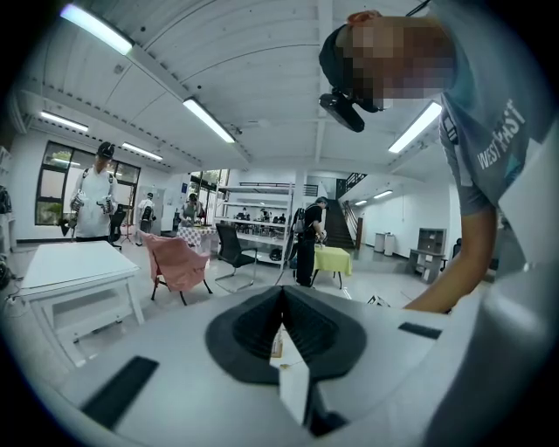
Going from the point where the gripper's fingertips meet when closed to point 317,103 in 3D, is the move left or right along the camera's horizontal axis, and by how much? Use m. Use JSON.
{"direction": "right", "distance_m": 0.524}

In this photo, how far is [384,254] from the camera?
371.1 centimetres

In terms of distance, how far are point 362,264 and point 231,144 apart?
13.752 ft

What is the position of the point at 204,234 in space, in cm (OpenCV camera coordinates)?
(-140.4, 21.5, 228.8)

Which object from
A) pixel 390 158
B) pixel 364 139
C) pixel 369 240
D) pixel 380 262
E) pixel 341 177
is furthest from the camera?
pixel 369 240

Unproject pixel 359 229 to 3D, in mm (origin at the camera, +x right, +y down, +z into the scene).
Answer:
(2791, 215, 4185)

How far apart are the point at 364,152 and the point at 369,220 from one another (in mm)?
3230

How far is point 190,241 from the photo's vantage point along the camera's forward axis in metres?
2.159

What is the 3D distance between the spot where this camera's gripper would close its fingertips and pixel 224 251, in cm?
192.8

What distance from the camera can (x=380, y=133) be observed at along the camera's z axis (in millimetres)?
1666

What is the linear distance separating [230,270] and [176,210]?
12.621 feet

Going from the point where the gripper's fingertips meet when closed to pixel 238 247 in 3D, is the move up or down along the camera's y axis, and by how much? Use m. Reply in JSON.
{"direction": "down", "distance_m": 0.265}

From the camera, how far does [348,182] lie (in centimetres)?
401.5

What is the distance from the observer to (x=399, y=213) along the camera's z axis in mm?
3449

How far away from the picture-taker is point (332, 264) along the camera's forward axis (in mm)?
1915

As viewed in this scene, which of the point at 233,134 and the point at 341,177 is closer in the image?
the point at 233,134

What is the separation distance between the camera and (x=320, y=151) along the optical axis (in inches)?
105.88

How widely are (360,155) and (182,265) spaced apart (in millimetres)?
3667

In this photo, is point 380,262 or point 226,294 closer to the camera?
point 226,294

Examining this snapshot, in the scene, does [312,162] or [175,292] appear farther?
[312,162]

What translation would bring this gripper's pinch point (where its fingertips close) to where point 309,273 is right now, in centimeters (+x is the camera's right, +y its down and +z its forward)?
(44.7, 71.1, 177.4)

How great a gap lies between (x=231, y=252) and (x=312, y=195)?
3380mm

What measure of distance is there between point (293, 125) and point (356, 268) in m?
3.407

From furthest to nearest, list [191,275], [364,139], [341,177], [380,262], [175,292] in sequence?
[341,177], [380,262], [364,139], [175,292], [191,275]

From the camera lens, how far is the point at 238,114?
1.767 meters

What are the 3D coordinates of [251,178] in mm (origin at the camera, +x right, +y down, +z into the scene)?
(-923, -1506, 4270)

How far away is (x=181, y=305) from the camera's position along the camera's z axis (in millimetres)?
1120
